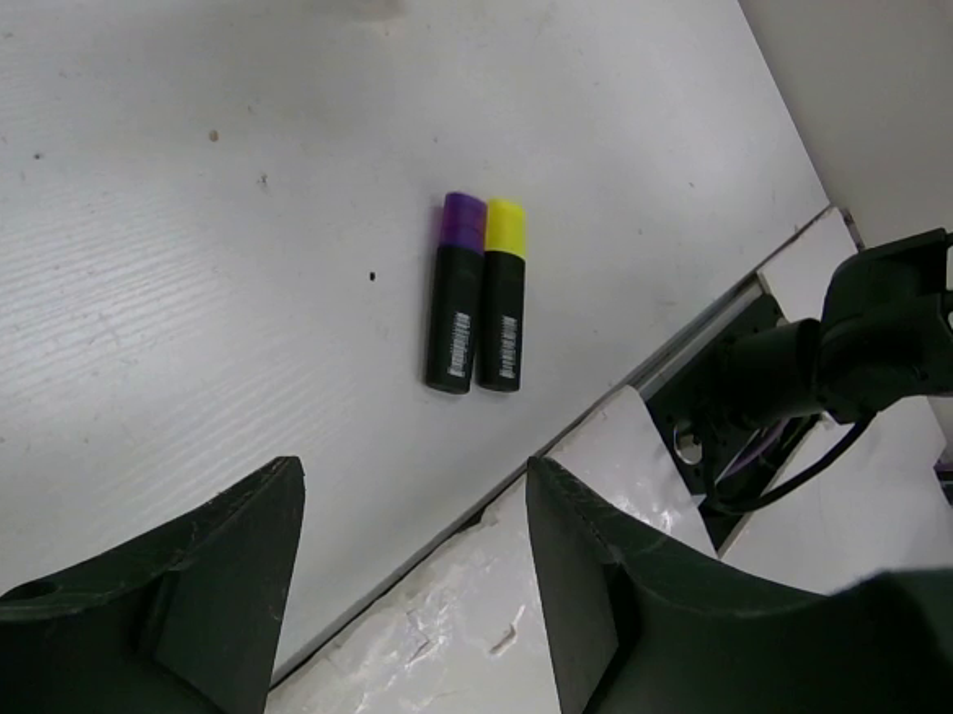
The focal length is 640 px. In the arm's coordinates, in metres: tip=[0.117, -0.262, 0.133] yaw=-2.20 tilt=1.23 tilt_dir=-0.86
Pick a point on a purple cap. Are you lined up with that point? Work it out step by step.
Purple cap: at (465, 212)
Going straight down, the gripper lands at: (244, 516)
Offset right in the image ≈ 0.097 m
Offset up in the image ≈ 0.159 m
Image right, in the arm's axes = (cos(yaw), sin(yaw)) = (cos(-2.20), sin(-2.20)) = (-0.589, -0.808)
Image up, in the arm's axes = (-sin(yaw), cos(yaw)) = (0.808, -0.589)
Move = offset right * image right + offset up * image up = 0.097 * (-0.589, -0.808) + 0.159 * (0.808, -0.589) = (0.071, -0.172) m
Goal = tip + move = (0.117, -0.262) + (0.071, -0.172) = (0.188, -0.434) m
Distance to move = sqrt(0.071^2 + (-0.172)^2) = 0.186 m
Lined up (within 0.02 m)? 0.186 >= 0.02, so no
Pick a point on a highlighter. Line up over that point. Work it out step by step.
Highlighter: at (501, 318)
Going straight down, the gripper lands at: (244, 516)
Offset right in the image ≈ 0.122 m
Offset up in the image ≈ 0.106 m
Image right, in the arm's axes = (cos(yaw), sin(yaw)) = (cos(-2.20), sin(-2.20)) = (-0.589, -0.808)
Image up, in the arm's axes = (-sin(yaw), cos(yaw)) = (0.808, -0.589)
Move = offset right * image right + offset up * image up = 0.122 * (-0.589, -0.808) + 0.106 * (0.808, -0.589) = (0.014, -0.161) m
Goal = tip + move = (0.117, -0.262) + (0.014, -0.161) = (0.131, -0.423) m
Distance to move = sqrt(0.014^2 + (-0.161)^2) = 0.162 m
Already lined up (within 0.02 m)? 0.162 >= 0.02, so no
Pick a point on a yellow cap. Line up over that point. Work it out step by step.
Yellow cap: at (505, 227)
Going straight down, the gripper lands at: (244, 516)
Offset right in the image ≈ 0.122 m
Offset up in the image ≈ 0.158 m
Image right, in the arm's axes = (cos(yaw), sin(yaw)) = (cos(-2.20), sin(-2.20)) = (-0.589, -0.808)
Image up, in the arm's axes = (-sin(yaw), cos(yaw)) = (0.808, -0.589)
Move = offset right * image right + offset up * image up = 0.122 * (-0.589, -0.808) + 0.158 * (0.808, -0.589) = (0.056, -0.192) m
Goal = tip + move = (0.117, -0.262) + (0.056, -0.192) = (0.173, -0.454) m
Distance to move = sqrt(0.056^2 + (-0.192)^2) = 0.200 m
Already lined up (within 0.02 m)? 0.200 >= 0.02, so no
